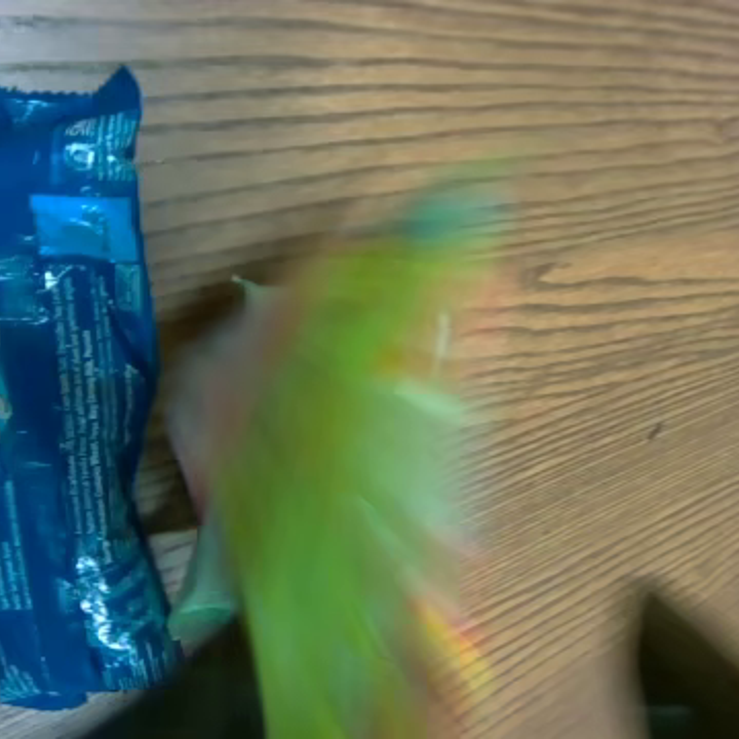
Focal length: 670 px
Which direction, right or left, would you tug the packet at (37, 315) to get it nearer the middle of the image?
right
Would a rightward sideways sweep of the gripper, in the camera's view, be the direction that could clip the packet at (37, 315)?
no
